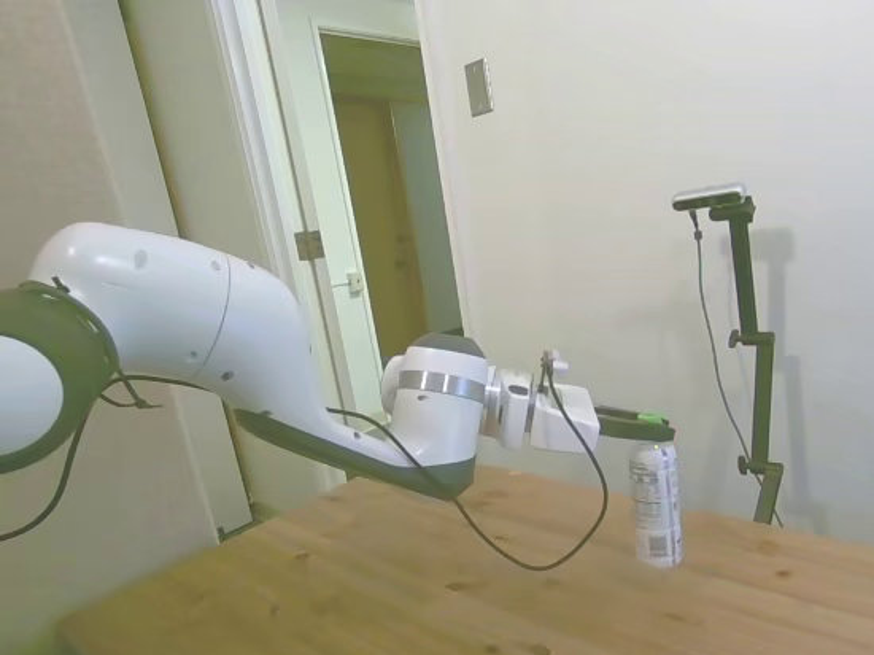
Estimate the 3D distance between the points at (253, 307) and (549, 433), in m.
0.33
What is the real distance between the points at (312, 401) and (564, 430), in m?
0.27
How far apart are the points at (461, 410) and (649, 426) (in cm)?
23.8
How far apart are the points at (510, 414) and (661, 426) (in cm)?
19.1
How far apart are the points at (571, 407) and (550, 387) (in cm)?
11.5
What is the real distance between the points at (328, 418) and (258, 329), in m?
0.11
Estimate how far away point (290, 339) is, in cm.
52.6
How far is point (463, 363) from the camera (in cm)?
65.7
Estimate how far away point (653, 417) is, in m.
0.78
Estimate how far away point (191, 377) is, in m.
0.51
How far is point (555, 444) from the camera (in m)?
0.68
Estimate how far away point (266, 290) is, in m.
0.51
